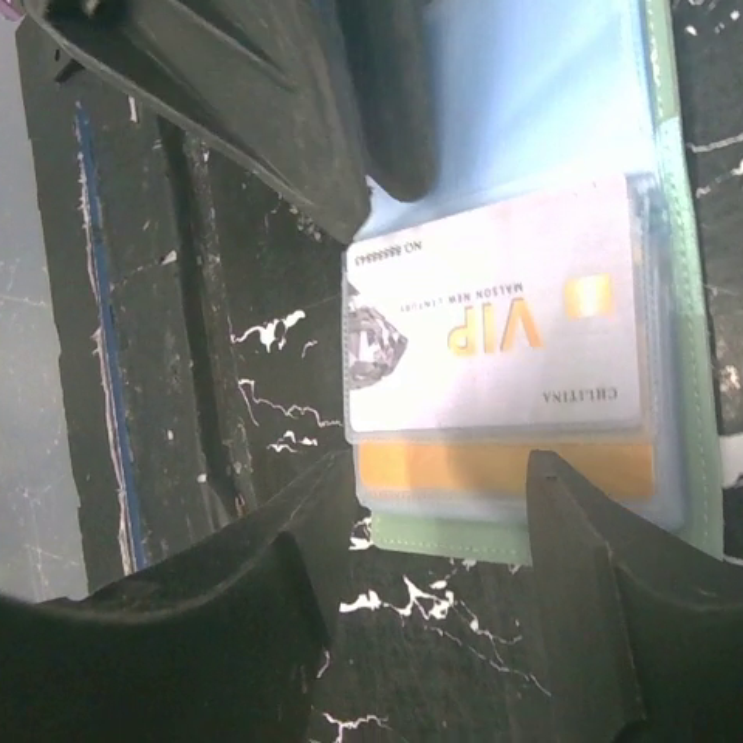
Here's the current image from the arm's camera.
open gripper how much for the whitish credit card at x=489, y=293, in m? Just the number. 0.05
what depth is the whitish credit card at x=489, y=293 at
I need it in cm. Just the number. 16
